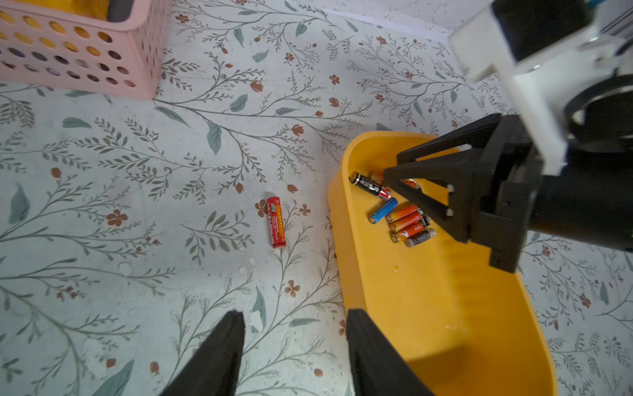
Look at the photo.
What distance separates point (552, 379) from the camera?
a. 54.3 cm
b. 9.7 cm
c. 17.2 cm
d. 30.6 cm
c
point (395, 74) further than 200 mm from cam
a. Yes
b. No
a
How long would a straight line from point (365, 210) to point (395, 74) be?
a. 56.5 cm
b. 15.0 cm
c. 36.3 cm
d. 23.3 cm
d
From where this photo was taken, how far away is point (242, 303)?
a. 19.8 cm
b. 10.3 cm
a
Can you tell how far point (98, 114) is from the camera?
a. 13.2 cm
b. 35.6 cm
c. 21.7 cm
c
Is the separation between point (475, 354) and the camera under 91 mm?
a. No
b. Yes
a
